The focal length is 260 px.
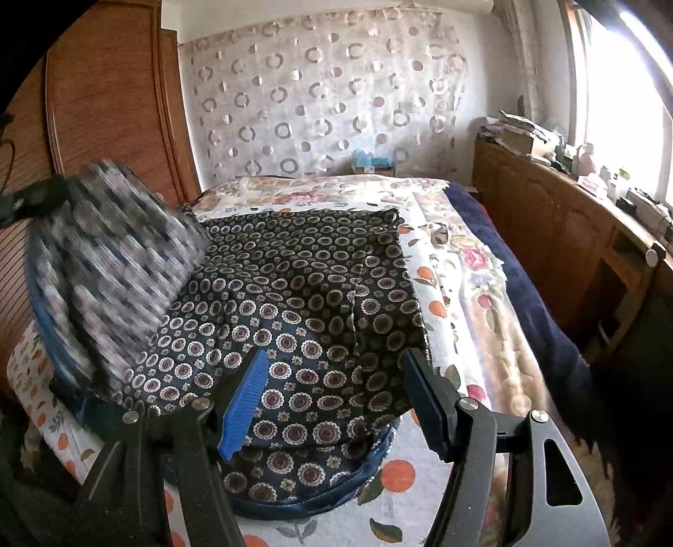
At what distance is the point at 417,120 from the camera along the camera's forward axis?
1.608 m

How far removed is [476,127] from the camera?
1580mm

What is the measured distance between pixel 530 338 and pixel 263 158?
2.092m

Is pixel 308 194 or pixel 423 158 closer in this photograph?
pixel 308 194

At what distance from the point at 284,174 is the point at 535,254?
1883 mm

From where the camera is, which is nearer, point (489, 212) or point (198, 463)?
point (198, 463)

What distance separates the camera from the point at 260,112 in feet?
5.343

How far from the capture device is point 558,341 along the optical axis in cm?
48.1

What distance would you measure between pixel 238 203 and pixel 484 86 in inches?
78.94

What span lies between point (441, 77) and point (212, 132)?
1.852 m

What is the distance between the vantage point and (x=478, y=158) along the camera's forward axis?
65.31 inches

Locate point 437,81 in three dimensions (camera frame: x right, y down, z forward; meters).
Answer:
(0.735, -1.506, 1.374)

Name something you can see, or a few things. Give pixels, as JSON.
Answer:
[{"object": "orange-print bedsheet", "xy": [421, 505]}, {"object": "dark medallion-print garment", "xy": [303, 286]}]

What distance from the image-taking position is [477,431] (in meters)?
0.062

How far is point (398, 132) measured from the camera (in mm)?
1699

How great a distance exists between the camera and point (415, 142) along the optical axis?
1.722 meters

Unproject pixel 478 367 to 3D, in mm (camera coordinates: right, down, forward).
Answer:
(312, 175, 503)

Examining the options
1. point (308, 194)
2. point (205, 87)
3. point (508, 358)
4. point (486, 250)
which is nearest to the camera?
point (508, 358)
